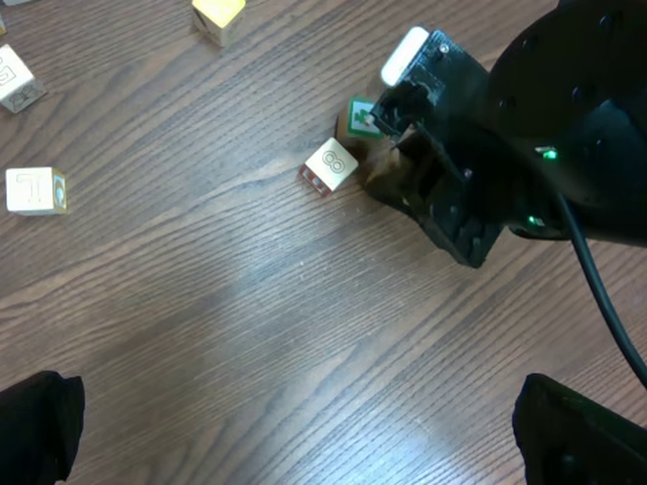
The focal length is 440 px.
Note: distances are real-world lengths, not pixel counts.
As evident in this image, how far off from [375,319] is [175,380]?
166mm

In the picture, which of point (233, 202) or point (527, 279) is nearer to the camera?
point (233, 202)

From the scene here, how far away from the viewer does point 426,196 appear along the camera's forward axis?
27.2 centimetres

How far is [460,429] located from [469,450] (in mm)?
20

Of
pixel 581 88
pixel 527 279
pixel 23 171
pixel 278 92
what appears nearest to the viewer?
pixel 581 88

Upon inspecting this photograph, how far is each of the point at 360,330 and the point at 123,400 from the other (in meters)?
0.193

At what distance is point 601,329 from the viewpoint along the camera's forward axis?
0.412m

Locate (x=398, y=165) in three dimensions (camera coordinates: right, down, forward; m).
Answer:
(0.051, -0.054, 0.310)

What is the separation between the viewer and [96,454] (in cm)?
31.1

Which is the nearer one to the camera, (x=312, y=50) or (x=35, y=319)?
(x=35, y=319)

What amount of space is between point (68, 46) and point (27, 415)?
1.124 ft

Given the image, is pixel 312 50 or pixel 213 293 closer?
pixel 213 293

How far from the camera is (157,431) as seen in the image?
32.2cm

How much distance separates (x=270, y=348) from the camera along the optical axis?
345mm

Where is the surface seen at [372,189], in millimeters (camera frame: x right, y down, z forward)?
(37, -41, 342)

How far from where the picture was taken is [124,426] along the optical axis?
31.6cm

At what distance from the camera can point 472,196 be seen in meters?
0.265

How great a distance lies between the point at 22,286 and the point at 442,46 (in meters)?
0.326

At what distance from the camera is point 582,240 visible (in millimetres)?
224

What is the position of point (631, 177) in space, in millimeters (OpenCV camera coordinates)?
(114, -24, 173)

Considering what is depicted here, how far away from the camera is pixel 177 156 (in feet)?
1.103

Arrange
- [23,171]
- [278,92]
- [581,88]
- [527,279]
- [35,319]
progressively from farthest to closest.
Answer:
[527,279]
[278,92]
[35,319]
[23,171]
[581,88]

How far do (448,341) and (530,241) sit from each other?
0.379 feet
